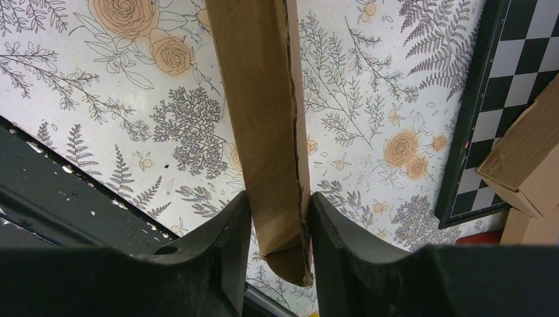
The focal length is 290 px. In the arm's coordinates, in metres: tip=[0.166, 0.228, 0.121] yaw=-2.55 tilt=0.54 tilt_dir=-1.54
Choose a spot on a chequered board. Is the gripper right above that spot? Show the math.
Chequered board: pixel (517, 55)
Going straight down, the gripper lands at: (280, 196)
Offset right in the image ≈ 0.288 m
Offset up in the image ≈ 0.054 m
Image right, in the arm's axes = (cos(yaw), sin(yaw)) = (cos(-2.55), sin(-2.55)) = (-0.830, -0.558)
Image up, in the arm's axes = (-sin(yaw), cos(yaw)) = (0.558, -0.830)
Move = offset right * image right + offset up * image up = 0.288 * (-0.830, -0.558) + 0.054 * (0.558, -0.830) = (-0.209, -0.206) m
Goal = tip + move = (0.166, 0.228) + (-0.209, -0.206) = (-0.043, 0.022) m
Length of the move = sqrt((-0.209)^2 + (-0.206)^2) = 0.293 m
Lined up (within 0.02 m)? 0.293 >= 0.02, so no
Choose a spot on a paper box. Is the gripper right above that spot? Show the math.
Paper box: pixel (255, 31)
Going straight down, the gripper lands at: (280, 196)
Offset right in the image ≈ -0.013 m
Offset up in the image ≈ 0.079 m
Image right, in the arm's axes = (cos(yaw), sin(yaw)) = (cos(-2.55), sin(-2.55)) = (-0.830, -0.558)
Image up, in the arm's axes = (-sin(yaw), cos(yaw)) = (0.558, -0.830)
Move = offset right * image right + offset up * image up = -0.013 * (-0.830, -0.558) + 0.079 * (0.558, -0.830) = (0.055, -0.058) m
Goal = tip + move = (0.166, 0.228) + (0.055, -0.058) = (0.221, 0.170) m
Length of the move = sqrt(0.055^2 + (-0.058)^2) = 0.080 m
Lined up (within 0.02 m)? 0.080 >= 0.02, so no
